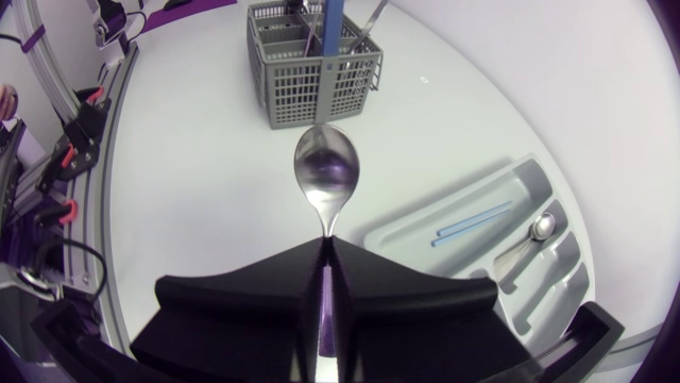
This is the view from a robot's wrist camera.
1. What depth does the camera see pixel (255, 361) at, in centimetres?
3.1 centimetres
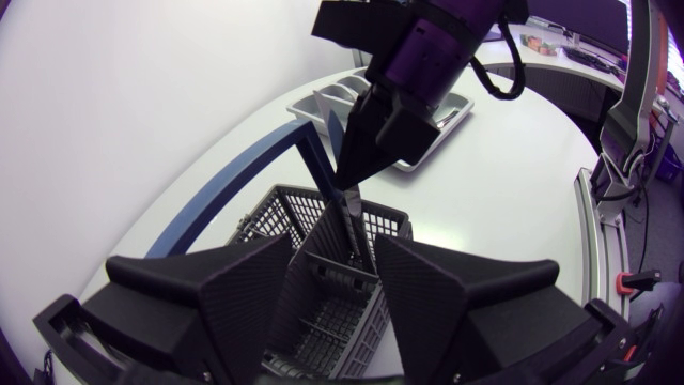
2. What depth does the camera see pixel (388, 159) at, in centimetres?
16.6 centimetres
